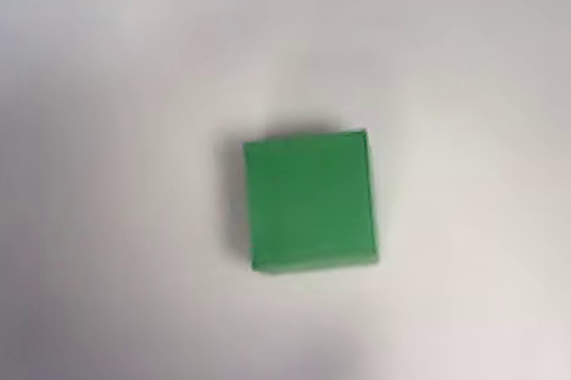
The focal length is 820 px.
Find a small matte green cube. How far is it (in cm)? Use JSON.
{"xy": [307, 181], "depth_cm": 14.3}
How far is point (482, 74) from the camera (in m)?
0.16
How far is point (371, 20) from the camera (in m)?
0.16
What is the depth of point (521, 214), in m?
0.16
